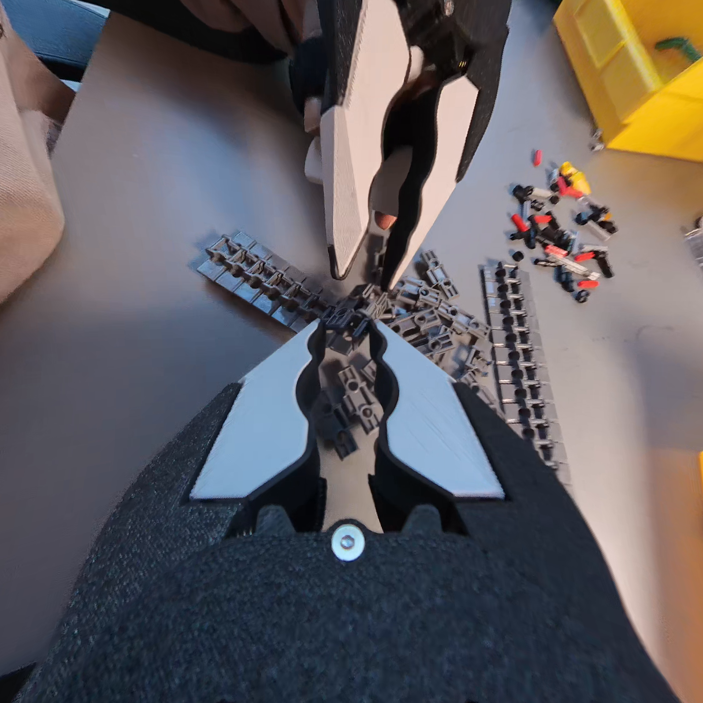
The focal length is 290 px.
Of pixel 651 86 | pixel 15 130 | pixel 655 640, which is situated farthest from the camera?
pixel 651 86

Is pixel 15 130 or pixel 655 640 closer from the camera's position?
pixel 15 130

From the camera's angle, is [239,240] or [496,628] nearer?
[496,628]

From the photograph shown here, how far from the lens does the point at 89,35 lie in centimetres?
27.4

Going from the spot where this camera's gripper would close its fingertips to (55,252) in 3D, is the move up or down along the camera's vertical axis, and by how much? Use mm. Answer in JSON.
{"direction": "up", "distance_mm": 37}

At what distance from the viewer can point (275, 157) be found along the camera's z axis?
0.201 metres

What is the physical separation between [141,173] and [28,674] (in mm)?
233

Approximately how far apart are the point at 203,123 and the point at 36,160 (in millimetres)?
94

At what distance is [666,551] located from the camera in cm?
18.1

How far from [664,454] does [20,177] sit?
396 millimetres

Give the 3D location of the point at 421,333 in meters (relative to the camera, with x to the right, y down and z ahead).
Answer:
(0.043, -0.011, 0.178)

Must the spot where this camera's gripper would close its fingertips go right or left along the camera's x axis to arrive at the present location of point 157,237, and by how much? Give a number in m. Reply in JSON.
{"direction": "left", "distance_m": 0.110}

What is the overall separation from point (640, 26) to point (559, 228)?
0.351m

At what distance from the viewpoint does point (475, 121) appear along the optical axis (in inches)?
5.78

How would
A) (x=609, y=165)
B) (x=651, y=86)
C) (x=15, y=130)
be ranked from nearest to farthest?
(x=15, y=130), (x=651, y=86), (x=609, y=165)

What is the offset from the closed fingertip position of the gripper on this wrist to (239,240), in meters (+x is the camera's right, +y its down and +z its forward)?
(-0.066, -0.051, 0.021)

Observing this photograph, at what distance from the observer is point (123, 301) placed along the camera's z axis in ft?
0.505

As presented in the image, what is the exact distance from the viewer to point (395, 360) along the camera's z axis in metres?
0.105

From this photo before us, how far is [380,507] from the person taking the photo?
0.152m

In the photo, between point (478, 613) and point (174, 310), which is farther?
point (174, 310)

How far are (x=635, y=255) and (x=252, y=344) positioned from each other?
0.322 m

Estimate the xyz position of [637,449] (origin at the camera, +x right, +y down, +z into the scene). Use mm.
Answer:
(191, 65, 197)

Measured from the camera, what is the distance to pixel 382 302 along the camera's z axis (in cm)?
16.2

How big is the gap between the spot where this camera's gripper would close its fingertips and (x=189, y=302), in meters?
0.090

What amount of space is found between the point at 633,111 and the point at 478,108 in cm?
21.7

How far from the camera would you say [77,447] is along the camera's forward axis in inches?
5.19

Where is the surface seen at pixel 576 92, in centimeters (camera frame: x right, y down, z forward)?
(23.2, -26.8, 30.4)
